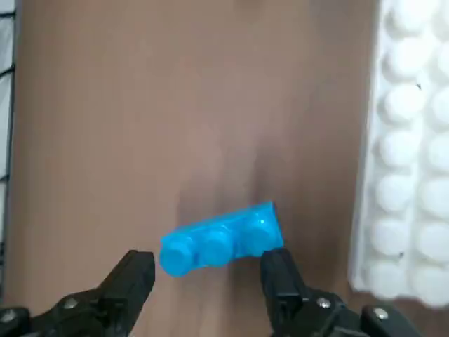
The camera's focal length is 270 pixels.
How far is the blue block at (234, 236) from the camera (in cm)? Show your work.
Physical size ≈ 9.2 cm
Endpoints: (159, 258), (278, 224)
Apparent size = sqrt((278 - 159)^2 + (258 - 224)^2) = 124 px
Depth = focal length * physical size / apparent size = 270 * 9.2 / 124 = 20.0 cm
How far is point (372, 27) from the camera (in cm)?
22.6
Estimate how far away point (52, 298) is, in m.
0.284
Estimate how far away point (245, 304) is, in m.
0.250
